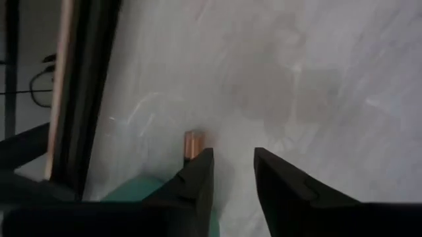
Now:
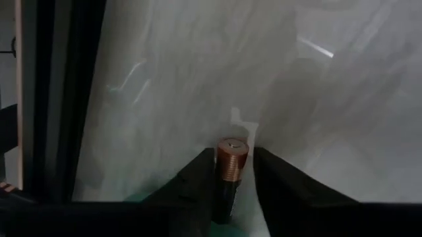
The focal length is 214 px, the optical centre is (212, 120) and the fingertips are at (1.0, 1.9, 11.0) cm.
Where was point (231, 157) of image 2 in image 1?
[192, 141]
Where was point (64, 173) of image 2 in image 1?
[79, 169]
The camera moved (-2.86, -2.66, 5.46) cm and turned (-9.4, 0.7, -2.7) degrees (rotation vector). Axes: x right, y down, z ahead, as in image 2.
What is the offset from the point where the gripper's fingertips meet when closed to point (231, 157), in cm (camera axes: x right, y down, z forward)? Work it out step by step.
Match in image 1: (192, 141)
Lens distortion: small
Corrected for the turn = (192, 141) rotated by (9.4, -0.7, 2.7) degrees = (189, 105)
Disparity in y = 105 - 157 = -52 px
Pixels from centre = 105 - 120 = -15 px
Depth = (focal length · move down - pixels from centre · move ahead) / disparity = (214 · (-2.66) - (-15) · 5.46) / (-52) = (-569.24 - (-81.9)) / (-52) = -487.34 / (-52) = 9.4 cm
Right of the camera = (x - centre x) · depth / focal length = (231 - 212) · 9.4 / 214 = 0.8 cm
Down from the camera = (y - centre y) · depth / focal length = (157 - 120) · 9.4 / 214 = 1.6 cm
Offset = (right, down, depth) - fingertips = (0.8, 1.6, 9.4) - (1.0, 1.9, 11.0) = (-0.2, -0.3, -1.6) cm
Would closing now pinch that exact spot? yes
